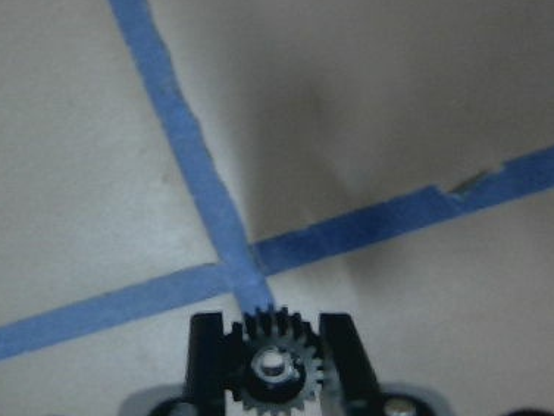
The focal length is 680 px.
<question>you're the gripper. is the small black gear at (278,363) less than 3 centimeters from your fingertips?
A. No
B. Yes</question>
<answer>B</answer>
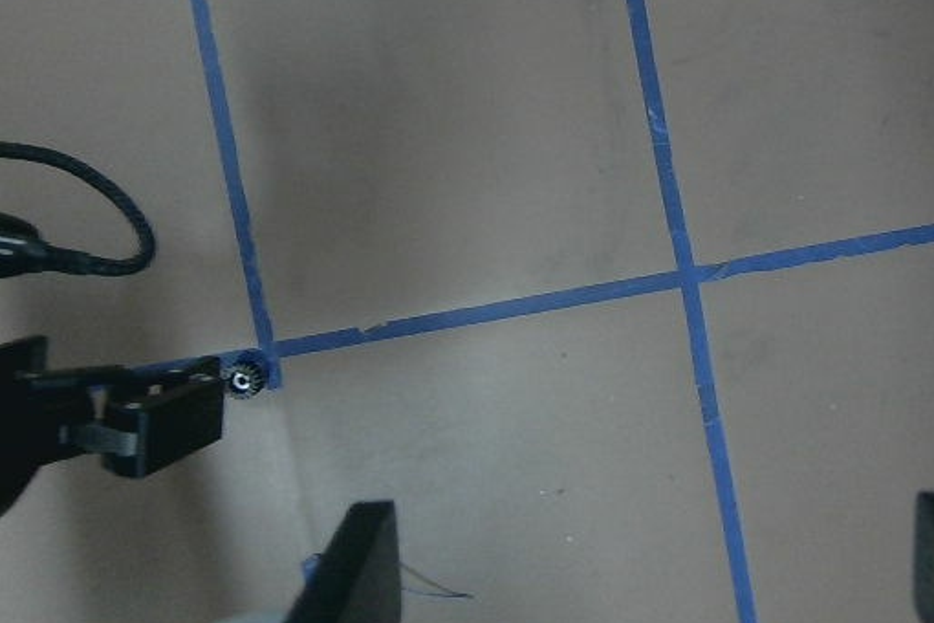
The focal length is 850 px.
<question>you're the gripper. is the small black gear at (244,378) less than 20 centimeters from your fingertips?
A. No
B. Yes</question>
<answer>A</answer>
